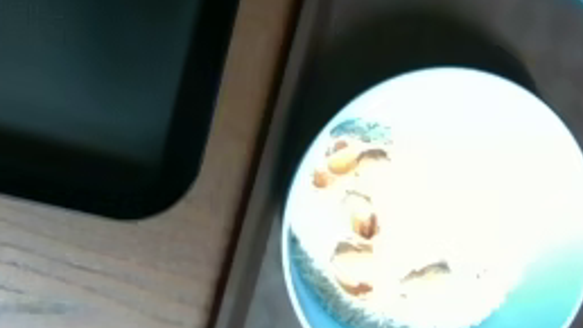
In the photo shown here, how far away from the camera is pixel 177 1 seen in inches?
11.13

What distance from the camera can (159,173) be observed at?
28.4cm

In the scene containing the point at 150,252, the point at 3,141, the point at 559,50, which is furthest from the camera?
the point at 559,50

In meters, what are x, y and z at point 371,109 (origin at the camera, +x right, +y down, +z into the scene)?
(0.030, -0.021, 0.286)

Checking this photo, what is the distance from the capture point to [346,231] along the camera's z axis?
0.964 feet

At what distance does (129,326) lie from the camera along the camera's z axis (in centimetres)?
29.0

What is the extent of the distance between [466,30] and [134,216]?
15.7 cm

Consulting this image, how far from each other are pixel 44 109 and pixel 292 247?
4.32 inches

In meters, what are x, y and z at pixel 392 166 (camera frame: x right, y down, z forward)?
(0.039, 0.001, 0.297)

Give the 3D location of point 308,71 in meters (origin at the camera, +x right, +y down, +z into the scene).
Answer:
(0.006, -0.037, 0.297)

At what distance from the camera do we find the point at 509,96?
27.4 cm

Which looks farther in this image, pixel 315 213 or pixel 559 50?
pixel 559 50

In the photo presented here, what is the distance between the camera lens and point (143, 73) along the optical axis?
0.281 m

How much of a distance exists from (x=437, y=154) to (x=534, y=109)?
0.137 ft

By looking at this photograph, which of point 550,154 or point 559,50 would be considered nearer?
point 550,154

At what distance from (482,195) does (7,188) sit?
0.610 ft

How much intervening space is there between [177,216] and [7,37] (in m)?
0.095

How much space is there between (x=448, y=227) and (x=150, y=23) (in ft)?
0.468

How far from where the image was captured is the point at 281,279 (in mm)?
301

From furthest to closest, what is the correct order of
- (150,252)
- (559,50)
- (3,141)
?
1. (559,50)
2. (150,252)
3. (3,141)

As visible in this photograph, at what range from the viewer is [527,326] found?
0.956 ft

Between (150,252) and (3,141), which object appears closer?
(3,141)

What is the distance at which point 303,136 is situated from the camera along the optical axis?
0.297 meters
